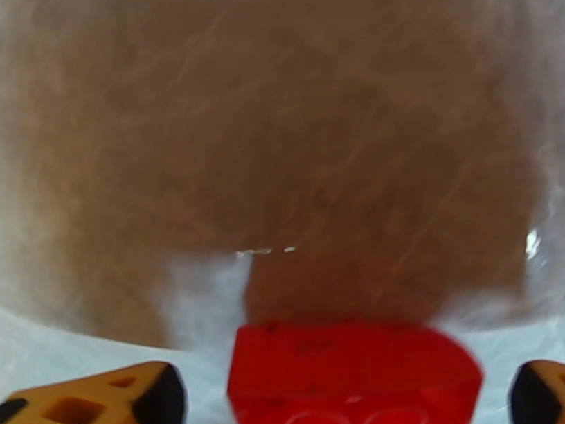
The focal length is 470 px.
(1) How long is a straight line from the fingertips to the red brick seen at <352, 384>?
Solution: 1.6 cm
